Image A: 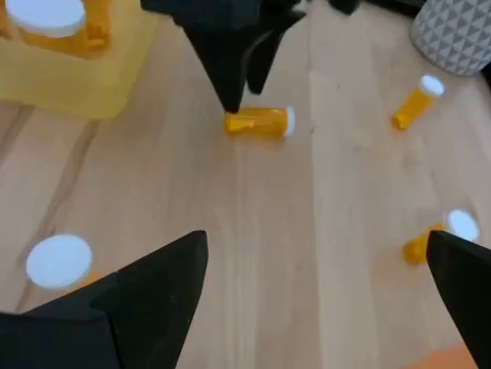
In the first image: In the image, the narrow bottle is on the left.
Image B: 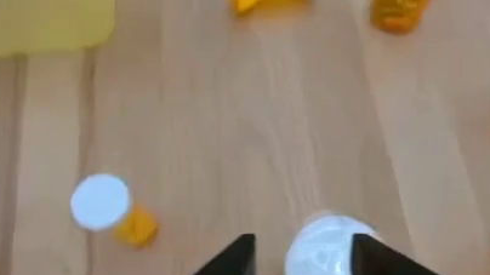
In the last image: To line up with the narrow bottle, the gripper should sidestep left.
